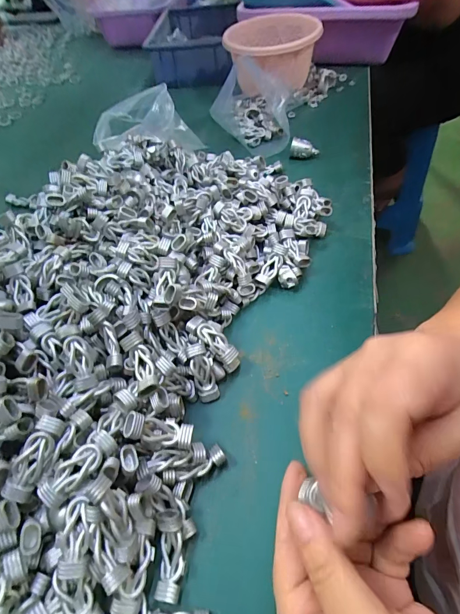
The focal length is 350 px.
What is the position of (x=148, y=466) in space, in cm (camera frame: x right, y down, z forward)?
(-5.2, 10.3, 22.5)

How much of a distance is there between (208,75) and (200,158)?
0.906 ft

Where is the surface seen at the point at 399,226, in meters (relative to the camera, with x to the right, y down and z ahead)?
(0.610, -0.288, 1.254)

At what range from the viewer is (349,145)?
1.580ft

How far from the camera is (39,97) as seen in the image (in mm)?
707

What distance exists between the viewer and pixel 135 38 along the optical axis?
33.44 inches

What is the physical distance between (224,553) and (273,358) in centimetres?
13.9

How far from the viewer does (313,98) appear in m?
0.558

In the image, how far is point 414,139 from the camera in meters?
0.973

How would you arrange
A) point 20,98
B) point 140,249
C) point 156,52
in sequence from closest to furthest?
point 140,249 → point 156,52 → point 20,98

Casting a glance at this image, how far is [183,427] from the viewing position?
232mm

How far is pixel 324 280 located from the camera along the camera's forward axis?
0.342 meters

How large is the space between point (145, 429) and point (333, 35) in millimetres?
667

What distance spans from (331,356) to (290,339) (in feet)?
0.123

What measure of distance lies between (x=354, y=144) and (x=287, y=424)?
0.406 m

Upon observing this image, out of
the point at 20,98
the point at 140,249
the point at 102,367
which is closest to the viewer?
the point at 102,367

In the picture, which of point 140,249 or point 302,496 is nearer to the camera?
point 302,496

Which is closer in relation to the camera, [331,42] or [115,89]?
[331,42]

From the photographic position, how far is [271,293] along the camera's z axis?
13.16 inches

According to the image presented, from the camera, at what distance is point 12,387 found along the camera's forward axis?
0.746 ft

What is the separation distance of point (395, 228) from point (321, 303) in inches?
42.82

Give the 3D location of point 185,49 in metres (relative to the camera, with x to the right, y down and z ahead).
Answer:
(-0.078, -0.449, 0.609)
